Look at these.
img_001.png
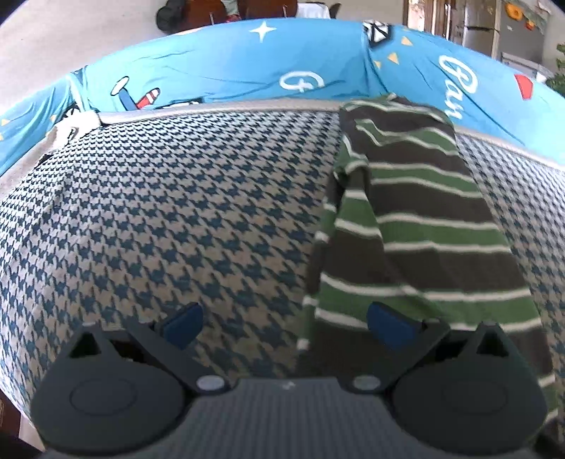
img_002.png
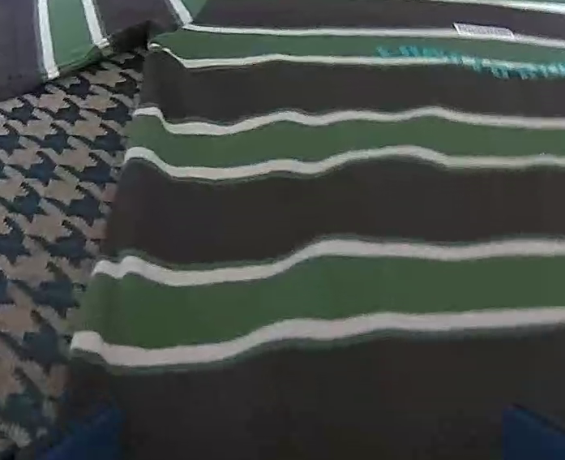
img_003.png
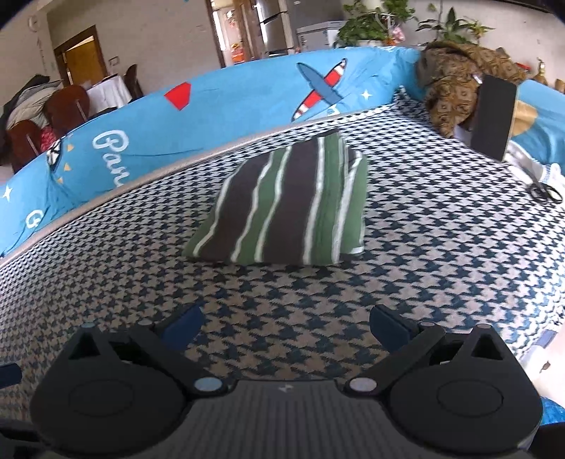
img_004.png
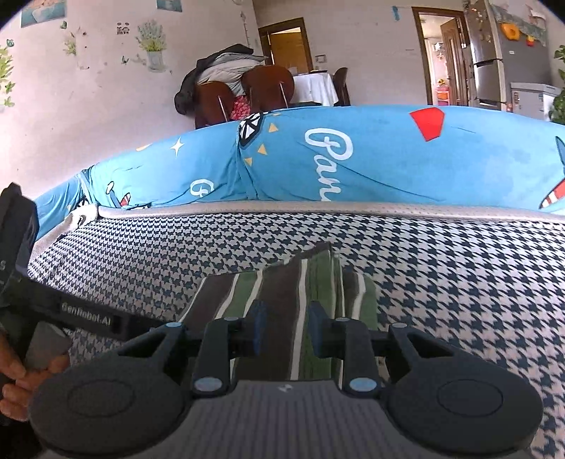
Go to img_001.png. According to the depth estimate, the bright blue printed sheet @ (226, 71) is 41 centimeters from the camera.
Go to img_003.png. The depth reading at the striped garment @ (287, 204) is 29 centimeters.
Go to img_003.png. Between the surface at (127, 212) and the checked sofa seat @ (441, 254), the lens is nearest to the checked sofa seat @ (441, 254).
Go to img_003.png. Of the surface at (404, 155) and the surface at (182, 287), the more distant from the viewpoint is the surface at (404, 155).
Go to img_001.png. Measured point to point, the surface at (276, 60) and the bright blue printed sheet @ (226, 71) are 10 centimeters apart.
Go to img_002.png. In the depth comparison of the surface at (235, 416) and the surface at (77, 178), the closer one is the surface at (235, 416).
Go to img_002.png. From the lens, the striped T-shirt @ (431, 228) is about 21 centimeters away.
